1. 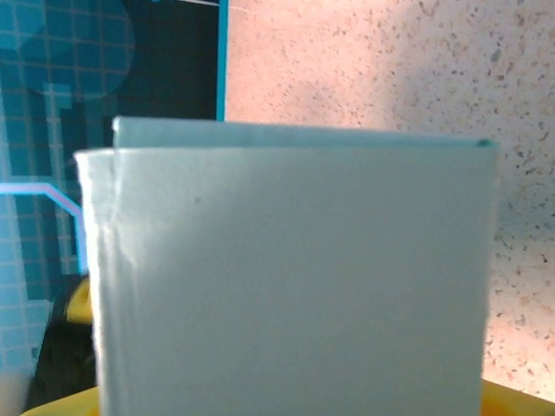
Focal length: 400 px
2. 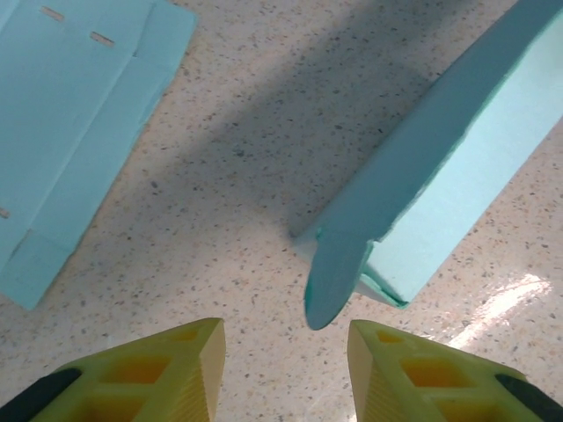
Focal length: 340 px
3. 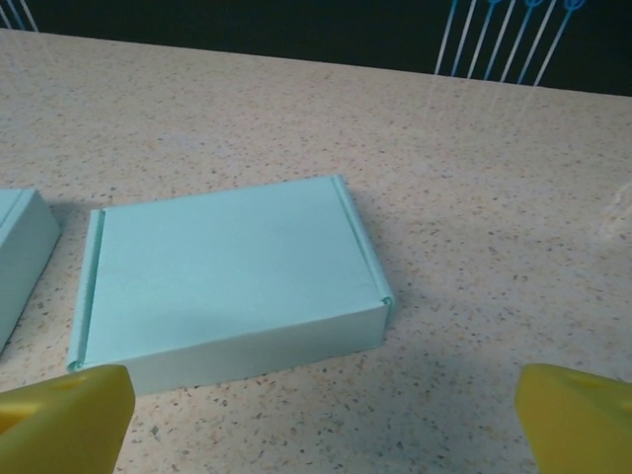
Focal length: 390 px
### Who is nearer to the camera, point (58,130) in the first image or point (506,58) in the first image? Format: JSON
{"value": "point (506,58) in the first image"}

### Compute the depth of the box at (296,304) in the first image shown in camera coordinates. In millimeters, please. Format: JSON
{"value_mm": 50}

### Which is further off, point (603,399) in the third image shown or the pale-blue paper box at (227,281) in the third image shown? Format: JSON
{"value": "pale-blue paper box at (227,281) in the third image shown"}

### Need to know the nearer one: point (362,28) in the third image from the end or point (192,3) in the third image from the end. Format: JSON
{"value": "point (362,28) in the third image from the end"}

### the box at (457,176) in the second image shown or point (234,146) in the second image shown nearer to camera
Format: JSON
{"value": "box at (457,176) in the second image shown"}

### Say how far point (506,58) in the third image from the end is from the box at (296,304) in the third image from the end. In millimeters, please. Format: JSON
{"value_mm": 160}

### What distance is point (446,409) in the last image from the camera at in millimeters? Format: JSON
{"value_mm": 198}

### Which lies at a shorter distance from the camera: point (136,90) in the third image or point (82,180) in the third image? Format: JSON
{"value": "point (82,180) in the third image"}

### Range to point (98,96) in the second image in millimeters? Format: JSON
{"value_mm": 250}

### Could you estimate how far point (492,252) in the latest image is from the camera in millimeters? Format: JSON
{"value_mm": 269}

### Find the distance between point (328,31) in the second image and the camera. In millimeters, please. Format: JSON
{"value_mm": 249}

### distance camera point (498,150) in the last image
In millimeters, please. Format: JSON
{"value_mm": 348}

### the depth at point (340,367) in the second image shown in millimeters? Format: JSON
{"value_mm": 224}

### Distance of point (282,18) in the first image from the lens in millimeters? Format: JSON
{"value_mm": 379}

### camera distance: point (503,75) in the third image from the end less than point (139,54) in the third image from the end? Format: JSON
{"value": true}

